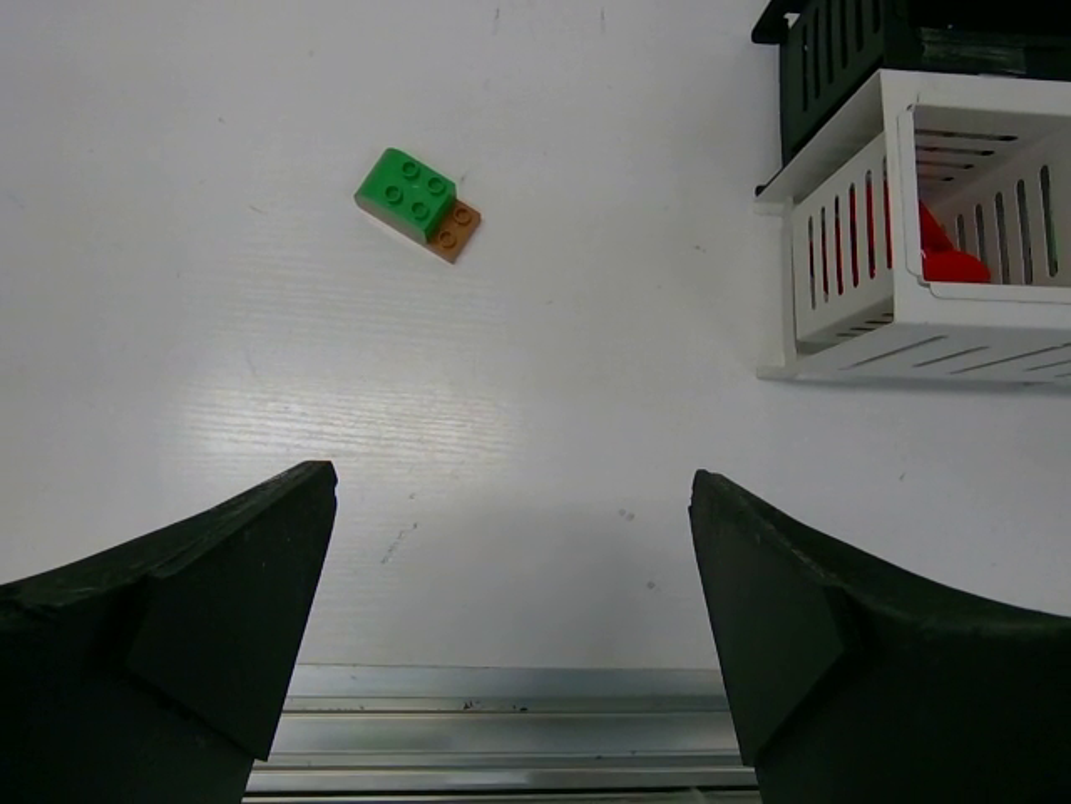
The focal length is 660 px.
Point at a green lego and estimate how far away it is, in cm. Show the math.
Location: (410, 196)
Edge pixels: (370, 173), (443, 217)
Size in pixels = √((443 − 370)² + (217 − 173)²) = 85 px
Real size ≈ 4.5 cm
Depth = focal length × real size ÷ size in pixels = 660 × 4.5 ÷ 85 = 34.9 cm
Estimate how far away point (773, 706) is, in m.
0.096
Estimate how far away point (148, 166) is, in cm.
36.1
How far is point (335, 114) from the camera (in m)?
0.374
